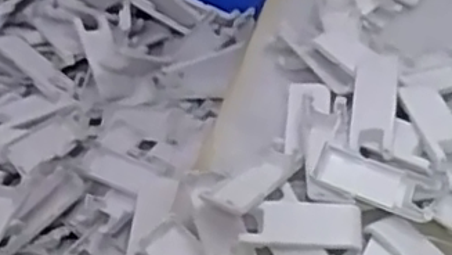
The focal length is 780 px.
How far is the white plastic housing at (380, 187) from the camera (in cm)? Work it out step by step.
Edges: (313, 167), (431, 211)
True size ≈ 10.4 cm
Size in pixels = √((431 − 313)² + (211 − 167)²) = 126 px
Distance from the camera = focal length × true size / size in pixels = 780 × 10.4 / 126 = 64.4 cm
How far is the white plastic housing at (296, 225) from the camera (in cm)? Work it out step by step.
Edges: (245, 236), (362, 241)
True size ≈ 9.3 cm
Size in pixels = √((362 − 245)² + (241 − 236)²) = 117 px
Distance from the camera = focal length × true size / size in pixels = 780 × 9.3 / 117 = 62.0 cm
